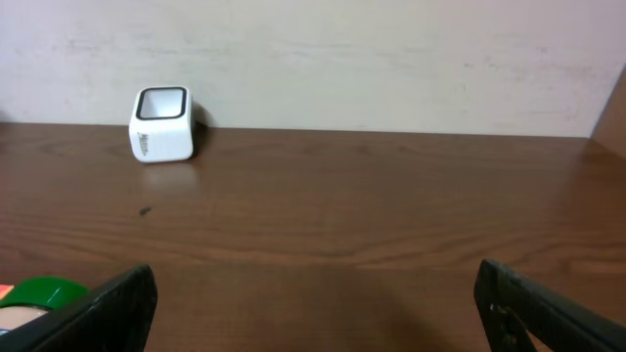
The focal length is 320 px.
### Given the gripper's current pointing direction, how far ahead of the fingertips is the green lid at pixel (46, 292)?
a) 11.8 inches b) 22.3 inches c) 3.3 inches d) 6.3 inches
c) 3.3 inches

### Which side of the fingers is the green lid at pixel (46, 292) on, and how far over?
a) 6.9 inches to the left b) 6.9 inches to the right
a) 6.9 inches to the left

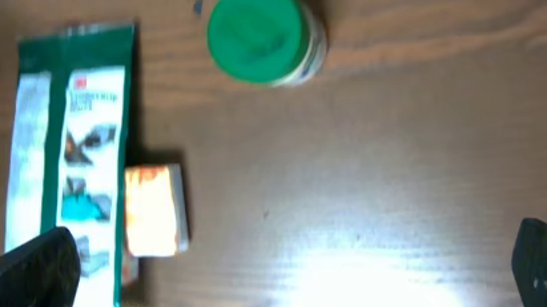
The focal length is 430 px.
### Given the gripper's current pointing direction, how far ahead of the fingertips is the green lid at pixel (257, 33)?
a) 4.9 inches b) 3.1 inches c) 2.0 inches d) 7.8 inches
d) 7.8 inches

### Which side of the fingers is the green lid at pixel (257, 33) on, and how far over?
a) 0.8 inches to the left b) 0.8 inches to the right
a) 0.8 inches to the left

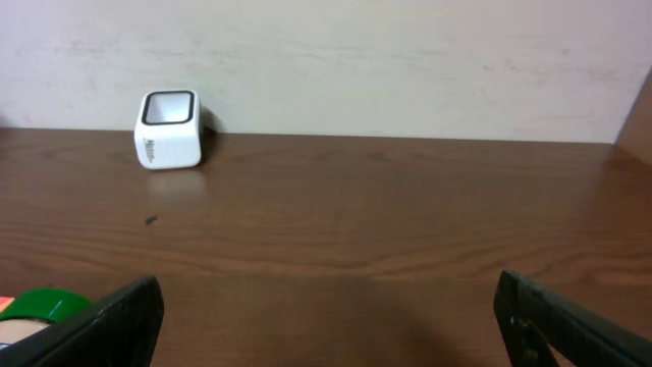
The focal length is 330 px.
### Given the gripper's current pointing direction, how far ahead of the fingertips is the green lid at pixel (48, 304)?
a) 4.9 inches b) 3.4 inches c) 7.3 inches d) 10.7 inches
b) 3.4 inches

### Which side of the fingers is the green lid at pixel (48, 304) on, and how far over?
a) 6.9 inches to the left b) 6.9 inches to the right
a) 6.9 inches to the left

